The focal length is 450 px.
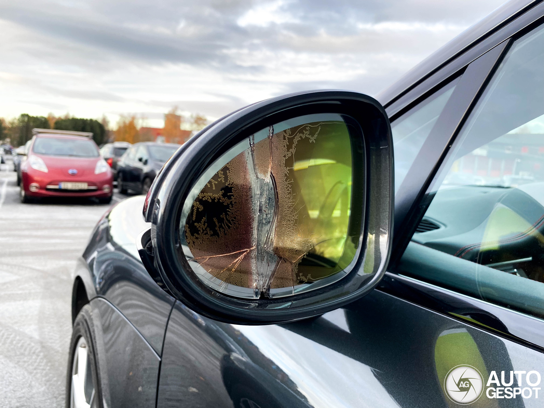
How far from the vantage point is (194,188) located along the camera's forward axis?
82 centimetres

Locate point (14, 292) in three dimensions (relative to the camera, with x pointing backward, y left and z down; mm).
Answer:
(-4379, 2538, 866)

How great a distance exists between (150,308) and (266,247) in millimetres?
782

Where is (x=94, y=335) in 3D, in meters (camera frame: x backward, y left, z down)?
(-1.84, 0.74, 0.54)

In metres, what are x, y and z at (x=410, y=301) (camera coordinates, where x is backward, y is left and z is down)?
(-1.00, -0.31, 0.22)

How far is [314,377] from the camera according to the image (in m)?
0.92

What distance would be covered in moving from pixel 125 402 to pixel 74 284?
1157mm

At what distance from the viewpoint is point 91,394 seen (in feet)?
5.94

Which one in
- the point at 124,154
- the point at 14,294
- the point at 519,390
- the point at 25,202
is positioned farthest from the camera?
the point at 124,154

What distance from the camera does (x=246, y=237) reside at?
0.86 metres

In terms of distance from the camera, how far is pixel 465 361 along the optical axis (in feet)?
2.62

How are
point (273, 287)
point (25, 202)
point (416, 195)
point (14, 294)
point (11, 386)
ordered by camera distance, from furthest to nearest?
point (25, 202) → point (14, 294) → point (11, 386) → point (416, 195) → point (273, 287)

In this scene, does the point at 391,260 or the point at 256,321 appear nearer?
the point at 256,321

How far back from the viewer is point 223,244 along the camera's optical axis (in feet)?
2.82

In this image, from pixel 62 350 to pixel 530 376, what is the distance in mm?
3359

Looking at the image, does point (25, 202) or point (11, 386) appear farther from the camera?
point (25, 202)

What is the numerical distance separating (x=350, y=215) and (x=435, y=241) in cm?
27

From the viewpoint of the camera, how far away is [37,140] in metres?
11.4

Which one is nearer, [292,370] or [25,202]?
[292,370]

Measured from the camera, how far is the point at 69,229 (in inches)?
311

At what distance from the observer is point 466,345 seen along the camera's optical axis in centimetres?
82

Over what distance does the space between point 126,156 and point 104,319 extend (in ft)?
43.5

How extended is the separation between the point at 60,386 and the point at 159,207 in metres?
2.60
